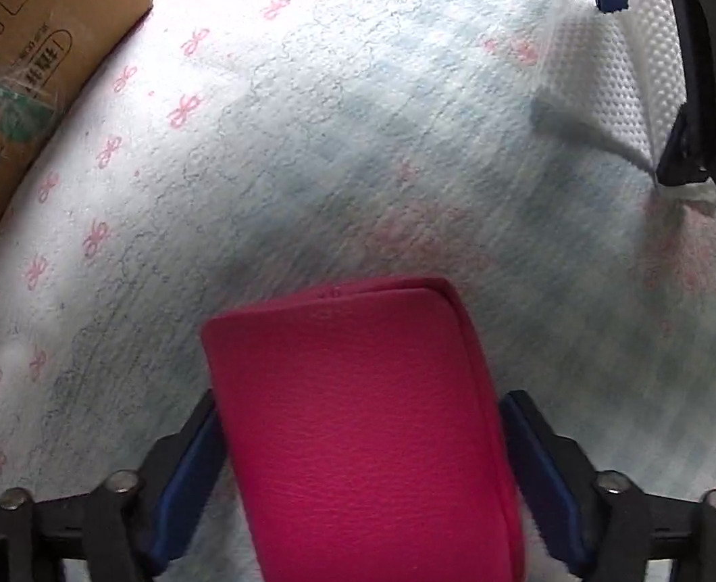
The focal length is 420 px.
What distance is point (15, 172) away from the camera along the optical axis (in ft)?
0.468

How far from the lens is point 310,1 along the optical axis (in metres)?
0.144

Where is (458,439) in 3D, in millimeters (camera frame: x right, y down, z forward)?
(21, 32, 83)

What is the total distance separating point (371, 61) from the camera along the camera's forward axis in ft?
0.451

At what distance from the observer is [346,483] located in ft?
0.263

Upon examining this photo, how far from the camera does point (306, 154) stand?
13.5 centimetres

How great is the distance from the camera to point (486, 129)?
5.11 inches

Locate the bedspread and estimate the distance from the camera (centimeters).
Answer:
(363, 132), 13.4 centimeters

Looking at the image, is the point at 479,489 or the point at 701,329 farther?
the point at 701,329

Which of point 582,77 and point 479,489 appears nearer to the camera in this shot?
point 479,489

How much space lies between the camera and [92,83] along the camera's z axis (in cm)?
15.1

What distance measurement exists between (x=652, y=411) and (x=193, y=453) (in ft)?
0.461

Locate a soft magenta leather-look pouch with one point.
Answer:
[363, 455]

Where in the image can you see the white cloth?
(612, 71)

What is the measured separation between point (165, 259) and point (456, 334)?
10.2 cm

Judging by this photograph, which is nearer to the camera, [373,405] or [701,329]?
[373,405]

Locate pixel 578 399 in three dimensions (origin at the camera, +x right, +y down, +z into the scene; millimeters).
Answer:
(70, 35, 116)

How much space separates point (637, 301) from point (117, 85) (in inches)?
9.00

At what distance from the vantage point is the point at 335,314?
0.289 ft

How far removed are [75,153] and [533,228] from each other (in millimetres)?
188
